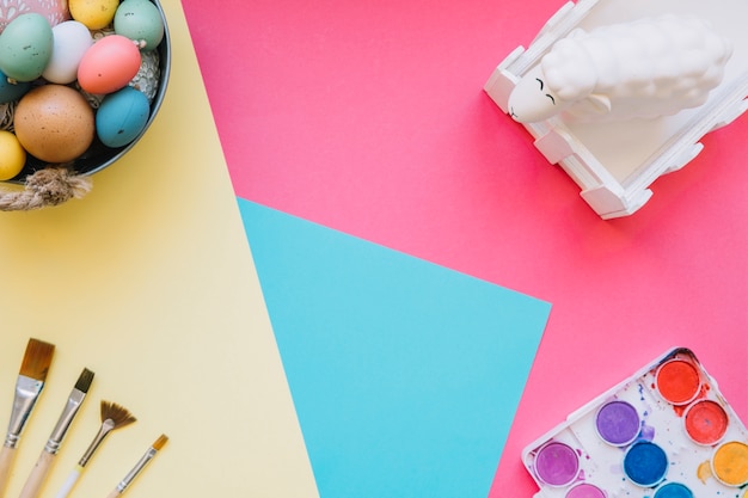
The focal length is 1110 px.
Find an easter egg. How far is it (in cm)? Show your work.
Pixel: (54, 123)
Endpoints: (18, 103), (90, 145)
Span in pixels = √((90 − 18)² + (145 − 103)²) = 83 px
Physical span ≈ 4.8 cm
Depth = focal length × physical span / span in pixels = 1110 × 4.8 / 83 = 64.2 cm
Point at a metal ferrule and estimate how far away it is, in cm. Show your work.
Pixel: (65, 420)
Endpoints: (48, 452), (80, 391)
Span in pixels = √((80 − 48)² + (452 − 391)²) = 69 px
Physical span ≈ 4.5 cm
Depth = focal length × physical span / span in pixels = 1110 × 4.5 / 69 = 72.4 cm
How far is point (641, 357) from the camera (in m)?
0.76
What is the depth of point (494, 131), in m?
0.76
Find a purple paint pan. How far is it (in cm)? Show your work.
Pixel: (618, 423)
Endpoints: (606, 404), (629, 443)
Span in pixels = √((629 − 606)² + (443 − 404)²) = 45 px
Physical span ≈ 3.0 cm
Depth = focal length × physical span / span in pixels = 1110 × 3.0 / 45 = 74.0 cm
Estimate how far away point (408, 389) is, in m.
0.75
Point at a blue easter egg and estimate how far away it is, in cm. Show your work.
Pixel: (122, 117)
Endpoints: (104, 143), (139, 91)
Span in pixels = √((139 − 104)² + (143 − 91)²) = 63 px
Physical span ≈ 3.7 cm
Depth = focal length × physical span / span in pixels = 1110 × 3.7 / 63 = 65.2 cm
